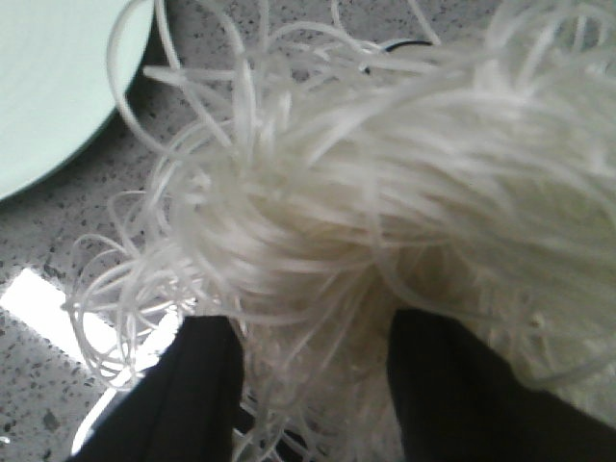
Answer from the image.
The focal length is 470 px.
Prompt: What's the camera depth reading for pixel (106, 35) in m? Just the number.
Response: 0.196

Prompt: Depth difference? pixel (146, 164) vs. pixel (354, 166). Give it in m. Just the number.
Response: 0.088

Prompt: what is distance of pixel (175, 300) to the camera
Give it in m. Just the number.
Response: 0.170

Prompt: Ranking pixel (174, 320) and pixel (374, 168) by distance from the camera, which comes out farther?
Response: pixel (174, 320)

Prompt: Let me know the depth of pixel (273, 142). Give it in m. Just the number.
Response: 0.114

